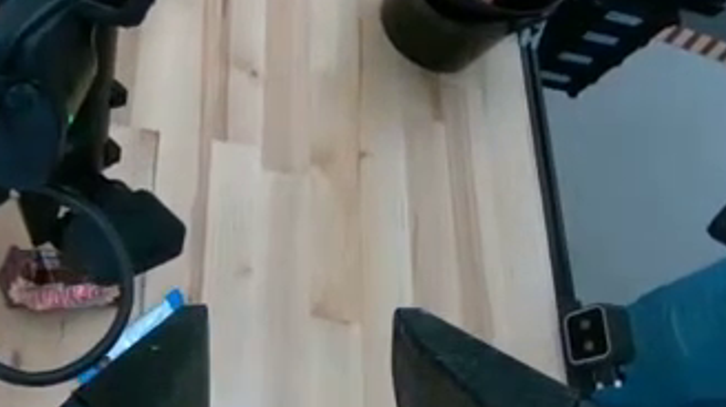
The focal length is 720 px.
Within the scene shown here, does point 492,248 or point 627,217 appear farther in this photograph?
point 627,217

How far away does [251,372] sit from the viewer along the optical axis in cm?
52.5

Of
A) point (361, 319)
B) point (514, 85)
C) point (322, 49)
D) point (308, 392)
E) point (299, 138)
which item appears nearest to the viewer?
point (308, 392)

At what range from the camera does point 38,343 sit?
46.7 centimetres

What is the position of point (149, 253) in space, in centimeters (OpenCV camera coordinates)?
(-11.8, 2.7, 38.2)

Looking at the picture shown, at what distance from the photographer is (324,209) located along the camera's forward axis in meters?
0.608

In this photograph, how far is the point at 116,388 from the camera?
0.239ft

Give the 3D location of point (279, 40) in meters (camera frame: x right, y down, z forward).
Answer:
(-0.078, -0.149, 0.657)

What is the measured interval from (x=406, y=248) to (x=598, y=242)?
4.568 ft

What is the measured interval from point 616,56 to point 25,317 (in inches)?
30.87

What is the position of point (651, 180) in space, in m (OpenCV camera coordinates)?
(0.759, -0.061, 2.078)

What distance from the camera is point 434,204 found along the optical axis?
65.8 cm

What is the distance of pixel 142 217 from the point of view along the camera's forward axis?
382 mm

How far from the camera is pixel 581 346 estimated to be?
63.1cm

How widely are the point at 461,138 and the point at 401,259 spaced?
147mm

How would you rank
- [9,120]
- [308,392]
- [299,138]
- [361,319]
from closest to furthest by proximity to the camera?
[9,120], [308,392], [361,319], [299,138]

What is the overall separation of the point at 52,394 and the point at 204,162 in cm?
21.8

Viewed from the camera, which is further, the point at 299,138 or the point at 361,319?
the point at 299,138

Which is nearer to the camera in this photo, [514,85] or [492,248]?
[492,248]

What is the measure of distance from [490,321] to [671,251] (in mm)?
1523

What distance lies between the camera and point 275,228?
0.581 meters

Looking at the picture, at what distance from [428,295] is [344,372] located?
0.344 ft

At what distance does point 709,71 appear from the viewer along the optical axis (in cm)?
238.5
